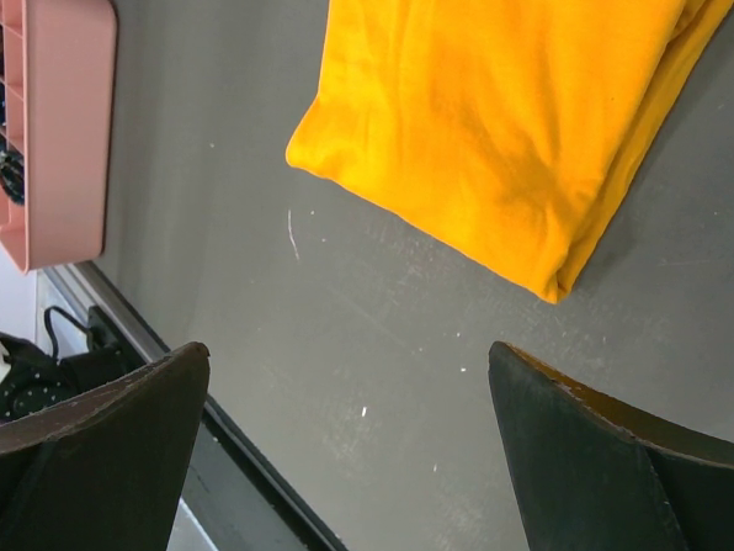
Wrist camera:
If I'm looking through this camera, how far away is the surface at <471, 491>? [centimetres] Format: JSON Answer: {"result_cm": 28.8}
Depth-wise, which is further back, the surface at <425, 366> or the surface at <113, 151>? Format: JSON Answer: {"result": "surface at <113, 151>"}
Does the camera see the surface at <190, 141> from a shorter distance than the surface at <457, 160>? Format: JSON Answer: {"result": false}
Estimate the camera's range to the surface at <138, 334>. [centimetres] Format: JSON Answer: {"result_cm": 54.4}
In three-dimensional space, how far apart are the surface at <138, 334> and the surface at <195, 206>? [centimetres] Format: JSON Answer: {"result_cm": 20.0}
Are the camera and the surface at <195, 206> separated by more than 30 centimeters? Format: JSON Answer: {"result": true}
